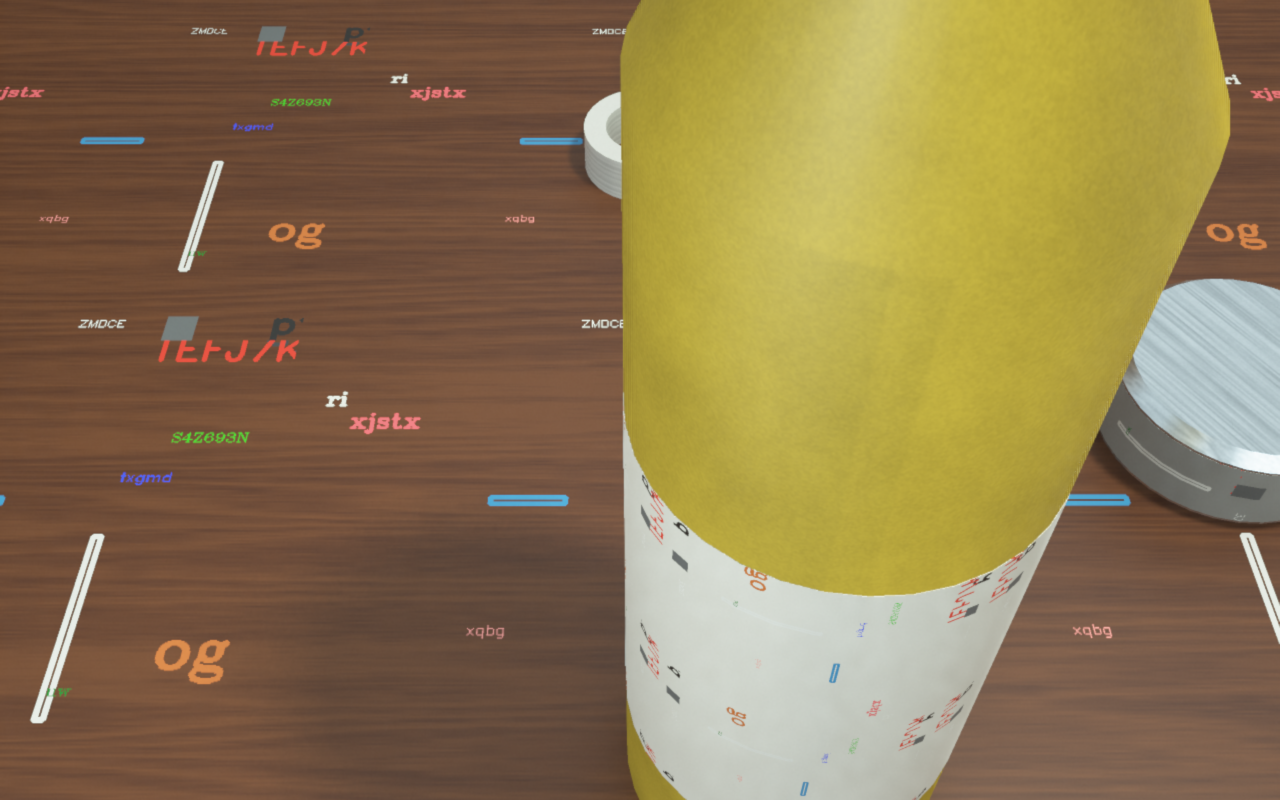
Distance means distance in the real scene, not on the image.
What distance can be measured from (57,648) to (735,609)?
0.248 metres

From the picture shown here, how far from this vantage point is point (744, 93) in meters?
0.160

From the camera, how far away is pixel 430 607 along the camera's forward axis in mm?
392

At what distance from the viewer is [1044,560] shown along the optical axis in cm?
40.4

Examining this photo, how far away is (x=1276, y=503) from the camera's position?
0.400 metres

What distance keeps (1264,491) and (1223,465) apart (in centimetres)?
1.7

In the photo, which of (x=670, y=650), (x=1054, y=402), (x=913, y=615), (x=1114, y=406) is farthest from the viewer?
(x=1114, y=406)

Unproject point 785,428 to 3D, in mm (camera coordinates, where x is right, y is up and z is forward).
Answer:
(22, -4, 188)

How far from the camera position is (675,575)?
24.1 cm

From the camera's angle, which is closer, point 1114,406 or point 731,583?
point 731,583

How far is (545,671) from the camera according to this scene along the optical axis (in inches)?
14.89

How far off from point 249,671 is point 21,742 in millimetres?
65

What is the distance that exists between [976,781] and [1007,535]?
17.2 cm

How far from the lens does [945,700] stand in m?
0.261

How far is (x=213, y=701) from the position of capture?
14.63 inches

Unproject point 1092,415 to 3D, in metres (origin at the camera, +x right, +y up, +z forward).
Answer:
(0.071, -0.002, 0.198)

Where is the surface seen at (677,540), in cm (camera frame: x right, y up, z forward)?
(0.7, -2.6, 23.2)

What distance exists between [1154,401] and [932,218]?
27.9cm

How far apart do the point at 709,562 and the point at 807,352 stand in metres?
0.065

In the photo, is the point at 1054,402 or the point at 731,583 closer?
the point at 1054,402

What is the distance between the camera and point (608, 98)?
20.69 inches

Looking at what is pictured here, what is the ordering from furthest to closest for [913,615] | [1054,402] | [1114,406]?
[1114,406] > [913,615] > [1054,402]
